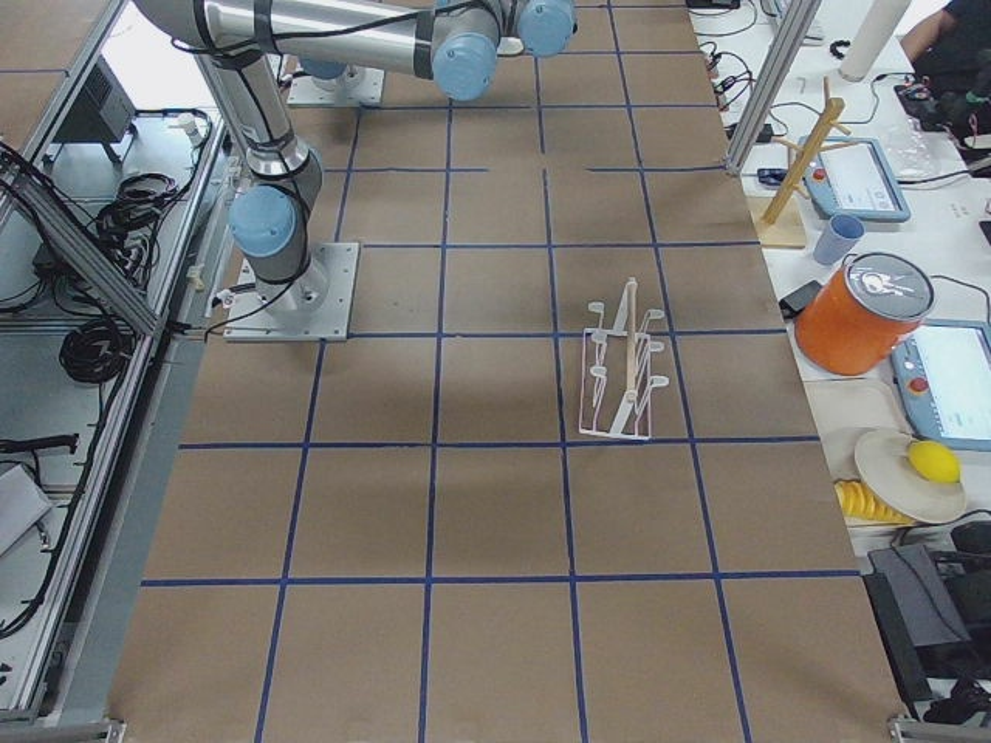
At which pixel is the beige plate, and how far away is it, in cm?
(884, 462), 108.6 cm
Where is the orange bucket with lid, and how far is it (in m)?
(877, 301), 1.058 m
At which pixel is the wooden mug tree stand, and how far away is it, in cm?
(782, 223), 140.6 cm
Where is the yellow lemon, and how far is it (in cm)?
(934, 460), 103.9 cm
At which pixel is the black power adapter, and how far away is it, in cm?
(790, 305), 125.6 cm
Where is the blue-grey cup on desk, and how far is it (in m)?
(843, 232), 1.301 m
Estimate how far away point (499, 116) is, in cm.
151.7
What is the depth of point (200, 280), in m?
2.24
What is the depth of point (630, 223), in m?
1.33
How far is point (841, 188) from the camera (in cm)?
144.4
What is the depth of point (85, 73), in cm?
161.6
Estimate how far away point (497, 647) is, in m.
0.89
